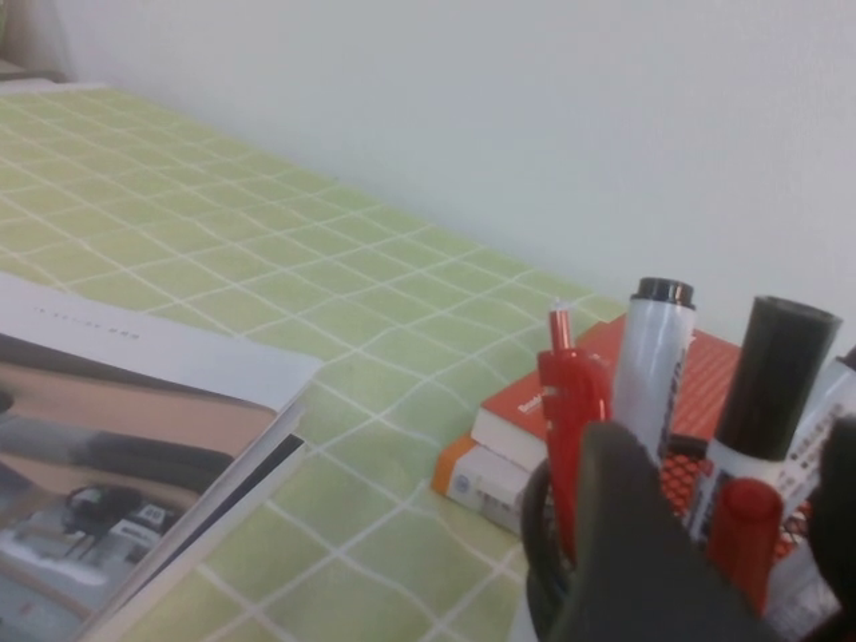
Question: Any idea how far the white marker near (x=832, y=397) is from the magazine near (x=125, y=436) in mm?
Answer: approximately 221 mm

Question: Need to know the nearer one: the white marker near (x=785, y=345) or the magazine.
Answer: the white marker

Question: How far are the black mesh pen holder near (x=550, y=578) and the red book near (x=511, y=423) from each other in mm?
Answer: approximately 157 mm

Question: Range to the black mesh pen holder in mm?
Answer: approximately 169 mm

